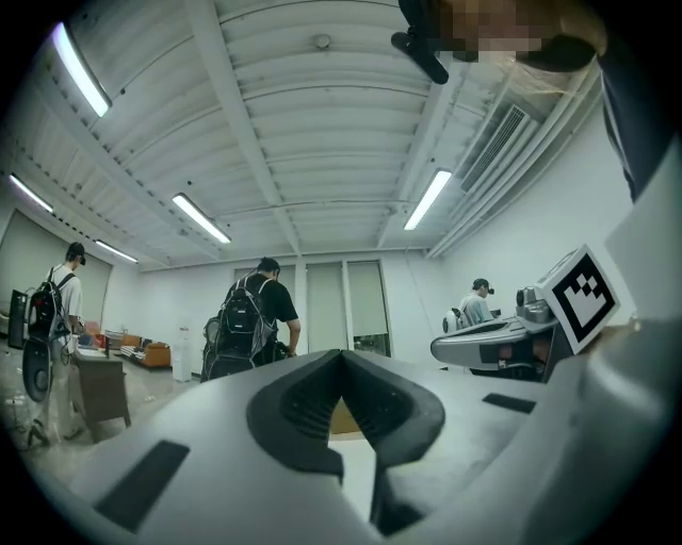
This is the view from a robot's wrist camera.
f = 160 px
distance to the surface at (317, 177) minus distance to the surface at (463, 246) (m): -1.0
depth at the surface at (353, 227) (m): 3.0
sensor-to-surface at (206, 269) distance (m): 3.5
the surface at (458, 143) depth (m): 1.3
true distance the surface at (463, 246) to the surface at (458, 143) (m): 2.2
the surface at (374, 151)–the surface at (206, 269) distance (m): 4.5
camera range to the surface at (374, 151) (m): 1.6
